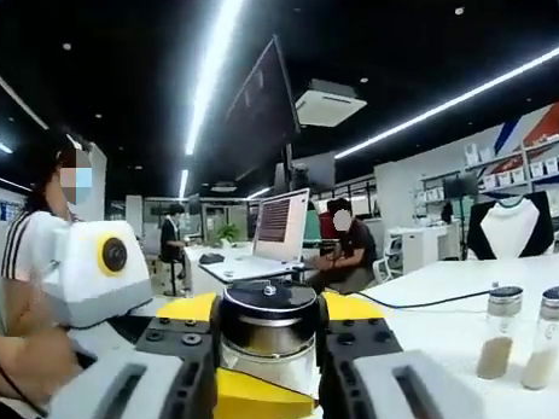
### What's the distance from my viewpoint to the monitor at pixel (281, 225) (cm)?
93

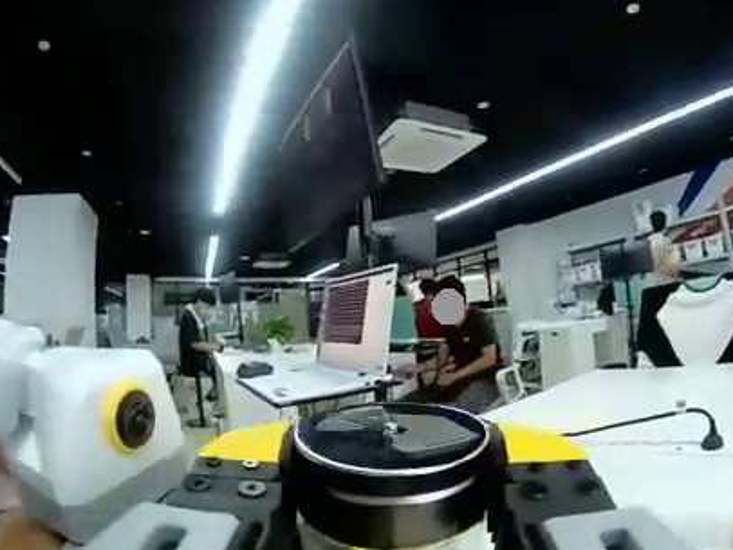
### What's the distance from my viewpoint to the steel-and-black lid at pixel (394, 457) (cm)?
9

